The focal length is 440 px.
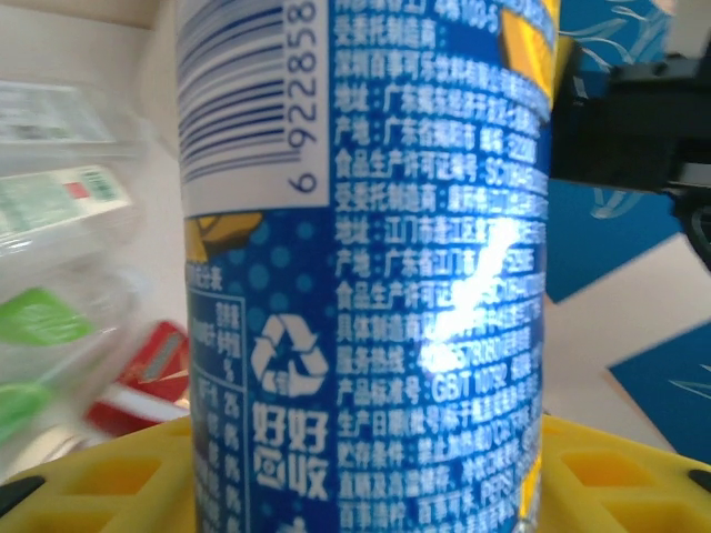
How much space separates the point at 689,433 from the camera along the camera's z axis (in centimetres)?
63.2

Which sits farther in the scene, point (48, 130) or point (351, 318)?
point (48, 130)

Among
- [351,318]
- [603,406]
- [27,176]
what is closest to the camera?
[351,318]

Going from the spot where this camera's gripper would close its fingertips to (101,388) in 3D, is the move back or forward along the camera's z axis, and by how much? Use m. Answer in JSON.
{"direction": "forward", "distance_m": 0.153}

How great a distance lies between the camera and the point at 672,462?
6.5cm

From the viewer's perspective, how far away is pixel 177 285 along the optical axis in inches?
14.77

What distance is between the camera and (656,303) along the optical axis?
1.980ft

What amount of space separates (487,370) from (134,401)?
0.793 feet

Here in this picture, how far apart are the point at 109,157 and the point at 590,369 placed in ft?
2.30

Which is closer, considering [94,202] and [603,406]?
[94,202]

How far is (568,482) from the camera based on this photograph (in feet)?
0.20

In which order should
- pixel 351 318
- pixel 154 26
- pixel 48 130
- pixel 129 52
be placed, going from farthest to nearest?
pixel 154 26 → pixel 129 52 → pixel 48 130 → pixel 351 318

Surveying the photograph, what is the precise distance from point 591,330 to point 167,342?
61.8cm

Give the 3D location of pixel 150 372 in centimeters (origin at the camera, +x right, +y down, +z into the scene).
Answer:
(-11.8, 6.1, 24.9)

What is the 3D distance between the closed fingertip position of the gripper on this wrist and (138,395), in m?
0.20

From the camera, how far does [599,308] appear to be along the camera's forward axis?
0.65 meters

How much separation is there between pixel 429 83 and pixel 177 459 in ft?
0.22

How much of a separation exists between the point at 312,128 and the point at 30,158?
322mm

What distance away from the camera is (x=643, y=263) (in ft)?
1.96

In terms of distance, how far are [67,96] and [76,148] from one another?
0.06 m

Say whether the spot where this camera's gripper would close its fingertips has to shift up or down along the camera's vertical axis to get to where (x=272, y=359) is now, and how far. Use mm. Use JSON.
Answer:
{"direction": "up", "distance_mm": 24}

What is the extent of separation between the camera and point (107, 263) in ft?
1.12

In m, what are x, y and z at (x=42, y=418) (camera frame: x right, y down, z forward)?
(-0.180, 0.087, 0.248)

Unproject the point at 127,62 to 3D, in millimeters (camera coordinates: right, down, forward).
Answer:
(-266, -236, 502)

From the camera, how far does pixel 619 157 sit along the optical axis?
0.656ft

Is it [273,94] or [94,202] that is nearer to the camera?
[273,94]

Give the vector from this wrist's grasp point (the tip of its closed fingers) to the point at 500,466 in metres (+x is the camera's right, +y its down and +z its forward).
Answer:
(0.017, -0.009, -0.038)
